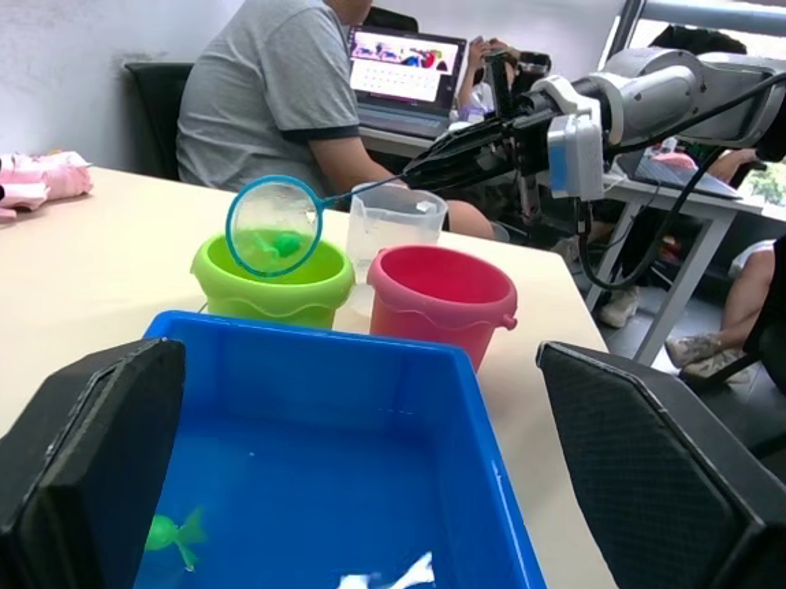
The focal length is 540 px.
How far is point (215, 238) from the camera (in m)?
0.384
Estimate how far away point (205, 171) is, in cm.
98.6
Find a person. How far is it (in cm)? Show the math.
Location: (272, 96)
Opposite edges: (182, 98), (354, 98)
Apparent size = 354 - 182 = 172 px
True size ≈ 30.9 cm
Distance from the camera = focal length * true size / apparent size = 540 * 30.9 / 172 = 97.0 cm
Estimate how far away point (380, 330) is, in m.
0.395
